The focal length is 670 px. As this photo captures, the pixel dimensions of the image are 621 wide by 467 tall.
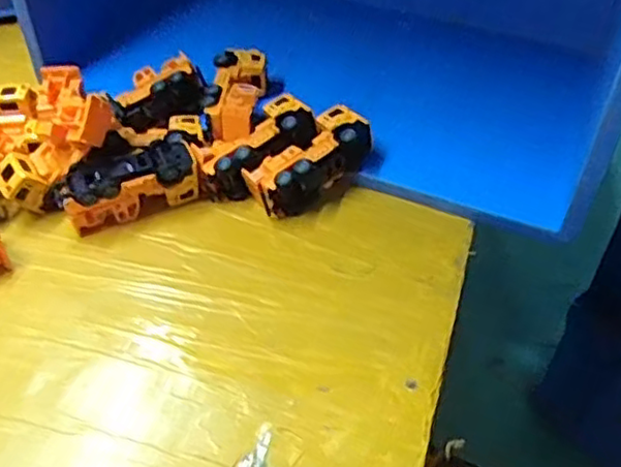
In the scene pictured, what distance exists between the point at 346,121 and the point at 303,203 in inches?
3.02

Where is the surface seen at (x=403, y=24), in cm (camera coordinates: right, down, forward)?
(10.9, -24.5, 78.5)

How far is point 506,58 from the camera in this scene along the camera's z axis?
31.31 inches

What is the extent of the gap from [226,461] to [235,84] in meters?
0.32

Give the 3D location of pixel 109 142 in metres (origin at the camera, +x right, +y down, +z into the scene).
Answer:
(-0.155, -0.070, 0.514)

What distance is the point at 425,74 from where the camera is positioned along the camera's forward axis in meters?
0.87

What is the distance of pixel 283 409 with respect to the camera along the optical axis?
41.0 centimetres

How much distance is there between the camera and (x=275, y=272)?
1.605 ft

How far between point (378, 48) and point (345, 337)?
1.657 feet

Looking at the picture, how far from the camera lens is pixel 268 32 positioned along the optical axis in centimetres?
91.3

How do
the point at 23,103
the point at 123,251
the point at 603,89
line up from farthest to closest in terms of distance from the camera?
the point at 603,89, the point at 23,103, the point at 123,251

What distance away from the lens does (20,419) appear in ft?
1.32

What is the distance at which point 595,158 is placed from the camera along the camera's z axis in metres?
0.47

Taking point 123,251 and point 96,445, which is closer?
point 96,445

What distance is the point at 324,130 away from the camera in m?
0.53

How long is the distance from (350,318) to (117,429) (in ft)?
0.55

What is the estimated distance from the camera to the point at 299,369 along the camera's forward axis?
429 mm

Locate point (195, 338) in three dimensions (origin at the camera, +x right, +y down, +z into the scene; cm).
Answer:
(-7.7, 7.0, 44.7)

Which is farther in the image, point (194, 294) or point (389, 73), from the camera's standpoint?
point (389, 73)

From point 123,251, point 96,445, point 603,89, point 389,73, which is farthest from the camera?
point 389,73

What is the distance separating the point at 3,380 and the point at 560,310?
1.09 metres

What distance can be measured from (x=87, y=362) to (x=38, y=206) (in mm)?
149

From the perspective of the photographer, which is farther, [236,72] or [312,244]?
[236,72]
